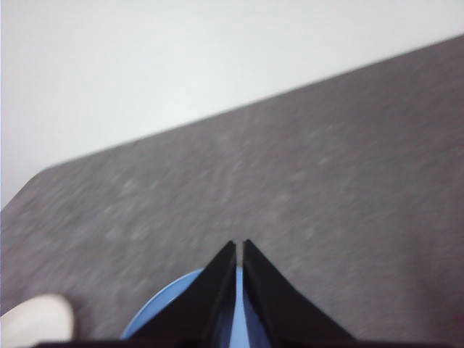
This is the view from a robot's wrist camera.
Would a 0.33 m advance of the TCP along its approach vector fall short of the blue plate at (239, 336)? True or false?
False.
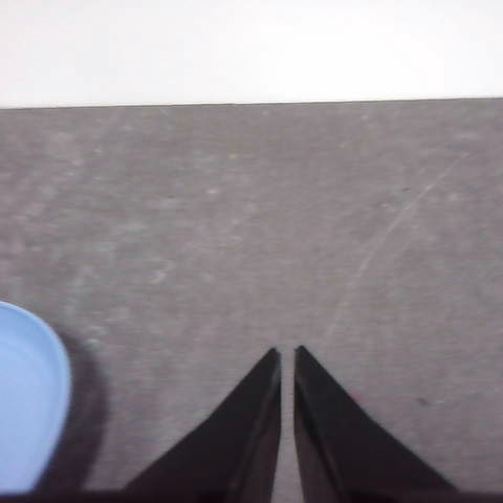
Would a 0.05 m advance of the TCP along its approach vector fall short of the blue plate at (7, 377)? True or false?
True.
